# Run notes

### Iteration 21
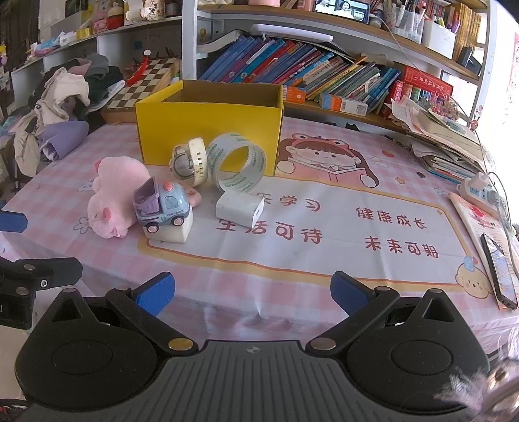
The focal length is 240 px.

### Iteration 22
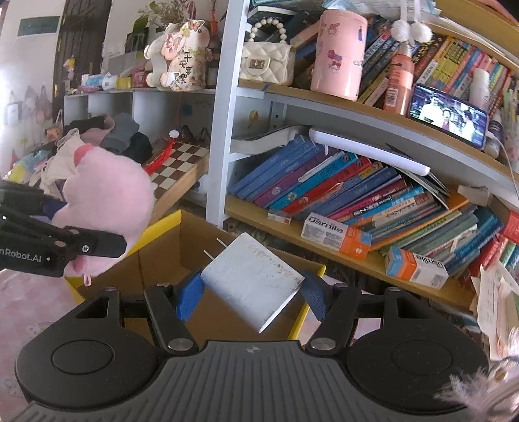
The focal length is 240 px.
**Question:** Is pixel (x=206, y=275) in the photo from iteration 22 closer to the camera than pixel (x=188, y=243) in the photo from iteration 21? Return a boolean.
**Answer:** true

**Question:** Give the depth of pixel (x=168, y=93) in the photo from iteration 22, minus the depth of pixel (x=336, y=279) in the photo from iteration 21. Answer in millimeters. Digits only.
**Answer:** 644

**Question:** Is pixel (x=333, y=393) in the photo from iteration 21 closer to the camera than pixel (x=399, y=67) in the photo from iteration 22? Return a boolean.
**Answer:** true

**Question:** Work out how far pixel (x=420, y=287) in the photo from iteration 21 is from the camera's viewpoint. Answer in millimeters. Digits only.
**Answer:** 240

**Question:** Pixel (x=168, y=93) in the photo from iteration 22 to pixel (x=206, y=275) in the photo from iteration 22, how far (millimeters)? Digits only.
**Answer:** 840

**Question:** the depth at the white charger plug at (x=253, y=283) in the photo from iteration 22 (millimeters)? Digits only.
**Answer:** 128

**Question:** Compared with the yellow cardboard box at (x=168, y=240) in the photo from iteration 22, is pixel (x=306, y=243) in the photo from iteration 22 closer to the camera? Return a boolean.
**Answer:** false

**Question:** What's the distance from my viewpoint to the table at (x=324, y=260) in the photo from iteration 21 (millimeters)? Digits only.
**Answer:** 271

